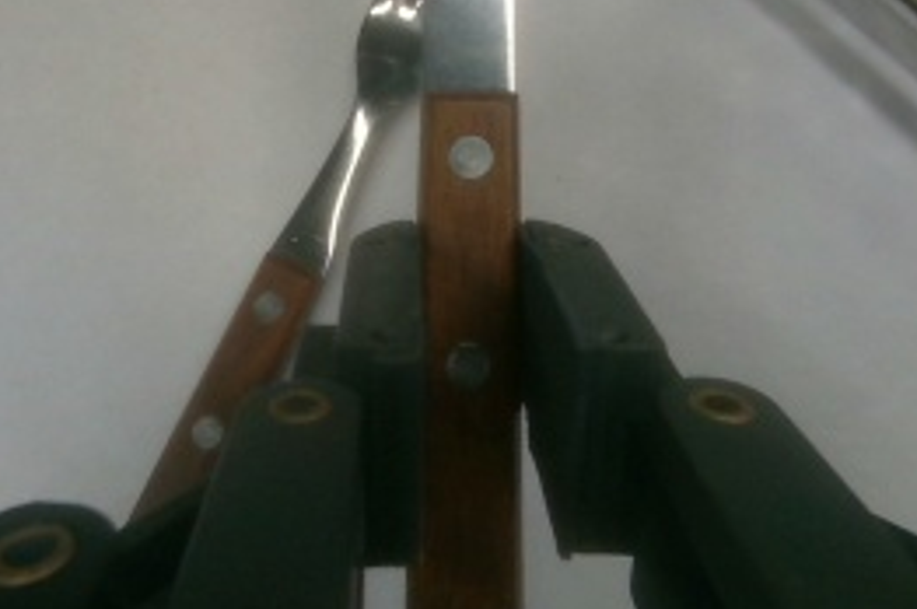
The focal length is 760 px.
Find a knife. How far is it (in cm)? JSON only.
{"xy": [467, 568], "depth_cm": 8.3}
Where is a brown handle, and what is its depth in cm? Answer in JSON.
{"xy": [271, 313], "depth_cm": 15.3}
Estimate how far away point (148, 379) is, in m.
0.160
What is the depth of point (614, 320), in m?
0.072
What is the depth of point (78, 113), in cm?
17.6
